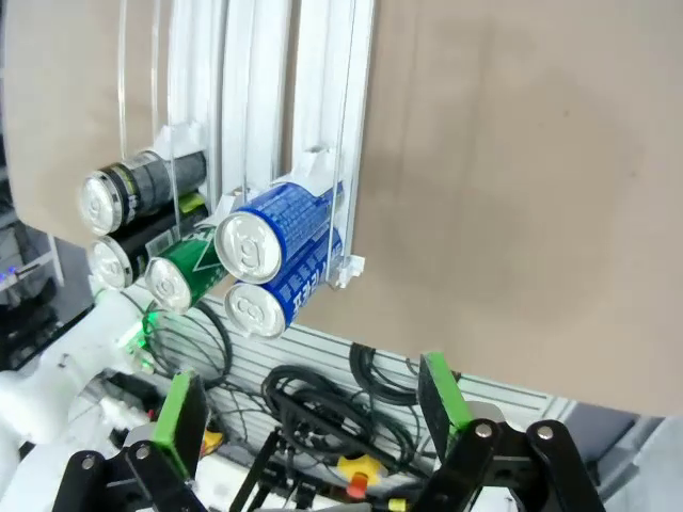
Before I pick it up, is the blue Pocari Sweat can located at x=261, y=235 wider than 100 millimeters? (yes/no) No.
